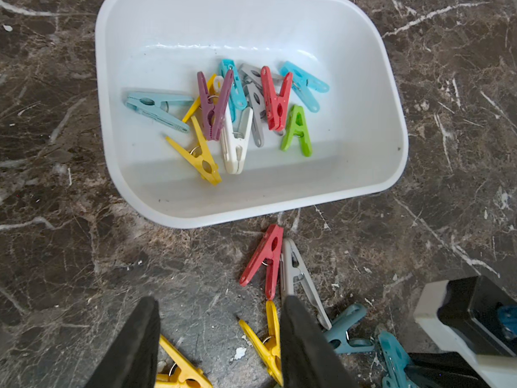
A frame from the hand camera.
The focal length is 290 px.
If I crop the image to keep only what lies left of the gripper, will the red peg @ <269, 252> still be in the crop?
no
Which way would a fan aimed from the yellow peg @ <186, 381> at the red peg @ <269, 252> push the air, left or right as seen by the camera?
right
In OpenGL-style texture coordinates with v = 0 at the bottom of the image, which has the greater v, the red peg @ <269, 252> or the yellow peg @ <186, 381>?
the red peg
